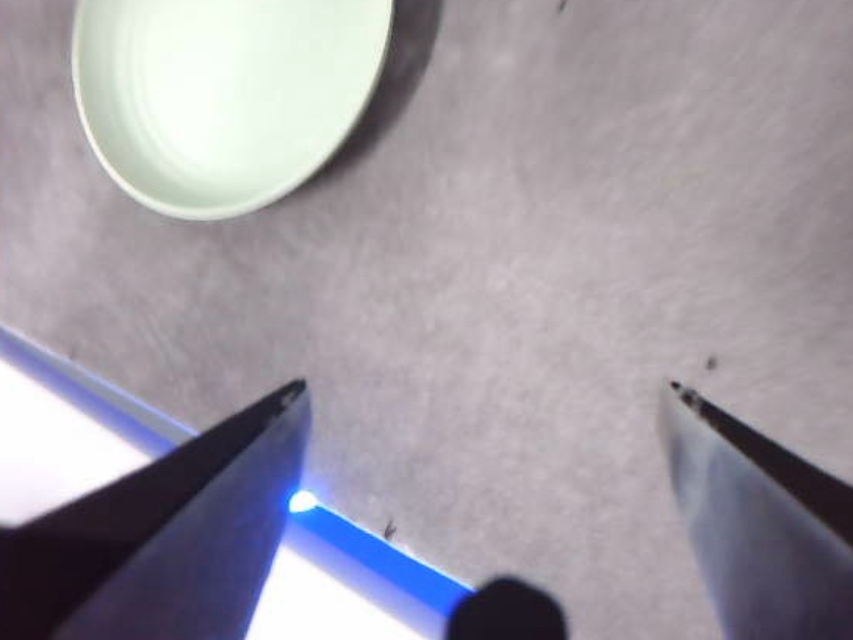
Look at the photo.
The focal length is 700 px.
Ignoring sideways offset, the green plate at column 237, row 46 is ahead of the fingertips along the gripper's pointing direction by 10.7 inches.
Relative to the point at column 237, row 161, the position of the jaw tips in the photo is lower.
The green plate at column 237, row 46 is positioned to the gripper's left.
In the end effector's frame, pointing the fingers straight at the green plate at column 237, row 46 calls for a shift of 5.3 inches left and 1.7 inches up.
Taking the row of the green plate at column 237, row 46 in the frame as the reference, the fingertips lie below it.
